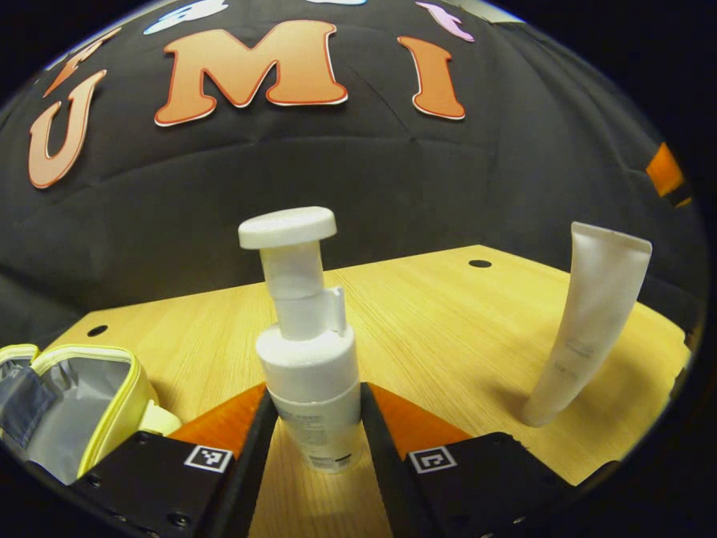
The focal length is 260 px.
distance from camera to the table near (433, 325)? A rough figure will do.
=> 13 in.
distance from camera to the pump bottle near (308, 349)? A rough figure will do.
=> 4 in.
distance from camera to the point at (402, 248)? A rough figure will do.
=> 24 in.
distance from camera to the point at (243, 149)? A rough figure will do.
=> 16 in.
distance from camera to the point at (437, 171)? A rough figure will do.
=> 22 in.
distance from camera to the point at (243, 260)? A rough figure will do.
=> 19 in.
